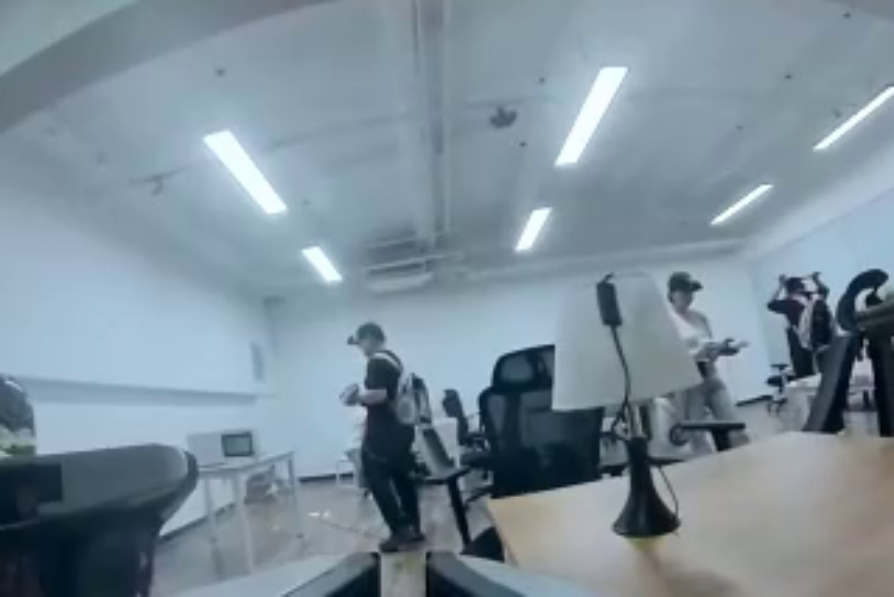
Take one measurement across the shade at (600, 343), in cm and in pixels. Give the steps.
Physical size: about 16.4 cm
Edge pixels: (556, 353), (674, 328)
Size in pixels = sqrt((674 - 556)^2 + (353 - 328)^2) = 121 px
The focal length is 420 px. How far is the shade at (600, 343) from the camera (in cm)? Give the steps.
Distance = focal length * physical size / size in pixels = 420 * 16.4 / 121 = 56.9 cm
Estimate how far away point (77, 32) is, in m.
0.886
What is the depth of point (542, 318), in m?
5.854
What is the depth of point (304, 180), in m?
4.225
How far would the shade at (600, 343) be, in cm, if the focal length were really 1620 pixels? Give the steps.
Distance = focal length * physical size / size in pixels = 1620 * 16.4 / 121 = 219.6 cm
